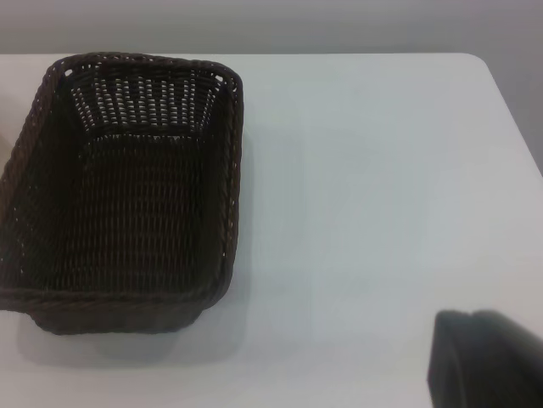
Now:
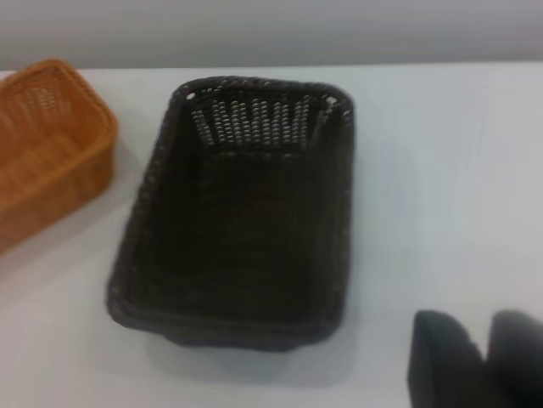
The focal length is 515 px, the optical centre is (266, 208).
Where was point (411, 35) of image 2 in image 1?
[297, 28]
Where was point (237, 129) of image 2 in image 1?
[121, 110]
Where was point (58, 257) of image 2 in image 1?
out of view
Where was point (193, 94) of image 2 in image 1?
[71, 71]
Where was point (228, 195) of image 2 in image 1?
[113, 177]
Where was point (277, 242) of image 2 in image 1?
[166, 223]
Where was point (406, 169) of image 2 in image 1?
[295, 150]
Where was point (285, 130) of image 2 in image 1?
[172, 111]
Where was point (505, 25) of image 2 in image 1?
[382, 22]
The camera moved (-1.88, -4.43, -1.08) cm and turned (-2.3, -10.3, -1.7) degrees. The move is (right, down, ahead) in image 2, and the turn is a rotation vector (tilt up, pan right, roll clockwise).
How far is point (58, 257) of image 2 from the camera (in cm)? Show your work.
In image 1: out of view, so can't triangulate
Depth ~ 57.4 cm
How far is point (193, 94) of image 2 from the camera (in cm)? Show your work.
In image 1: (71, 71)
Lens distortion: small
Without the rotation = (71, 71) rotated by (2.3, 10.3, 1.7) degrees = (174, 52)
Shift in y = 52 - 94 = -42 px
Pixels from centre = 52 - 208 = -156 px
Depth = (focal length * move down - pixels from centre * move ahead) / shift = (515 * (-4.43) - (-156) * (-1.08)) / (-42) = (-2281.45 - 168.48) / (-42) = -2449.93 / (-42) = 58.3 cm
